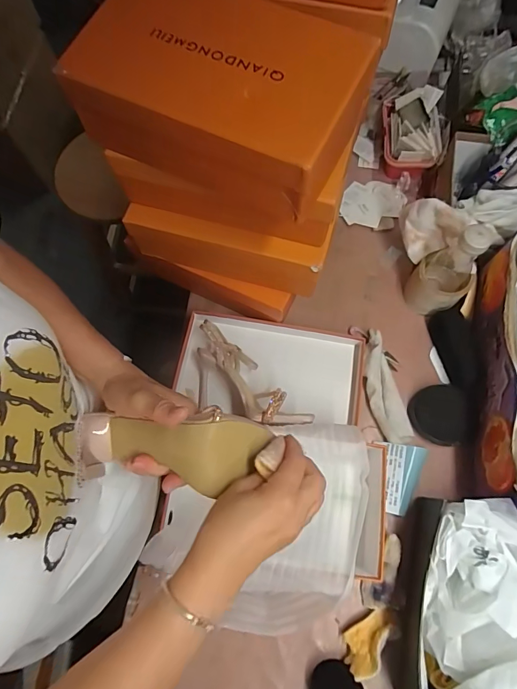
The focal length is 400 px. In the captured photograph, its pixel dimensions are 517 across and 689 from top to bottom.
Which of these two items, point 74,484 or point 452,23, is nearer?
point 74,484

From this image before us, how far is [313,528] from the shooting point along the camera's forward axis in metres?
0.534

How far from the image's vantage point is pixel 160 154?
0.449 meters

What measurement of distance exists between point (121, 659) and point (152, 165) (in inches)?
18.68

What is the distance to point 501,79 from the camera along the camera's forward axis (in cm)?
70.5

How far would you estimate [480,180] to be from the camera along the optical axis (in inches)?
28.12

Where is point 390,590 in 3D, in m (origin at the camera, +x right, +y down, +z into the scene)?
(0.181, 0.335, 0.542)

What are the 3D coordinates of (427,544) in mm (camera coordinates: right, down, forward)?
(235, 278, 554)

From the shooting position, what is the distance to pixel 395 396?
0.644 meters

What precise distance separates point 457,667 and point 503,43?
0.960 meters

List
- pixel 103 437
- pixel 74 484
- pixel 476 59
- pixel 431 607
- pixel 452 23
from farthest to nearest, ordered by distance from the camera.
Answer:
pixel 452 23, pixel 476 59, pixel 431 607, pixel 103 437, pixel 74 484

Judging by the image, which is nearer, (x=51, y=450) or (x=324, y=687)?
(x=51, y=450)

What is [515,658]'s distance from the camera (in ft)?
1.419

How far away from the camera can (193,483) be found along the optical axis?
357mm

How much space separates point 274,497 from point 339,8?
0.517 m

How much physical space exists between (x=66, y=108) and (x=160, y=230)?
127.8 cm

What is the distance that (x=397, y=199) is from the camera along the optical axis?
77.6cm

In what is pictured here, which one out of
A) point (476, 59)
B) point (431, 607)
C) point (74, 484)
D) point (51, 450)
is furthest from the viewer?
point (476, 59)

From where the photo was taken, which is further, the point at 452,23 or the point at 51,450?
the point at 452,23

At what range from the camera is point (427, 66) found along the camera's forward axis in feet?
2.679

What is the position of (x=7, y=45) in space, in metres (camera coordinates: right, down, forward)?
(-0.755, -0.901, 1.207)

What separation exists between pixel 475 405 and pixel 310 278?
327 millimetres

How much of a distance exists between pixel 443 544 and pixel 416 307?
0.378m
